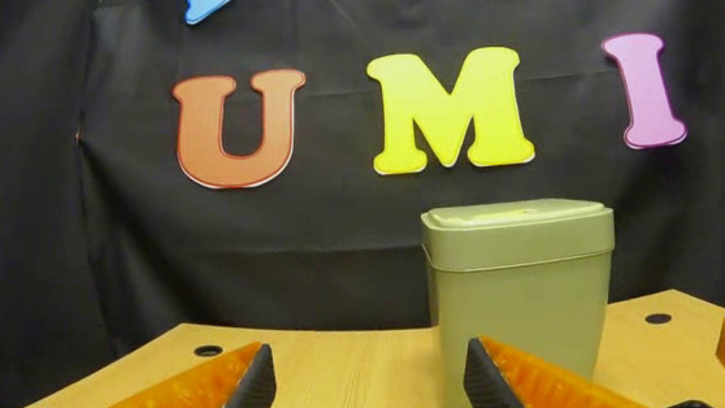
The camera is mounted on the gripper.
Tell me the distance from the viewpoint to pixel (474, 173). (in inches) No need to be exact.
32 in
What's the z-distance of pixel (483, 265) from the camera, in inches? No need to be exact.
14 in
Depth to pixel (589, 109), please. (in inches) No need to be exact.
30 in
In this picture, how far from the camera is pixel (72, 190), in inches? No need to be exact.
30 in
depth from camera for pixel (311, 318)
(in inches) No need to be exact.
33 in
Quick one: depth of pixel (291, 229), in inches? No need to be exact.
33 in
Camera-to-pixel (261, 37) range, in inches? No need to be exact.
34 in
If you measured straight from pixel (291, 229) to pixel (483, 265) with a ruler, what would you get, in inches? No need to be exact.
22 in
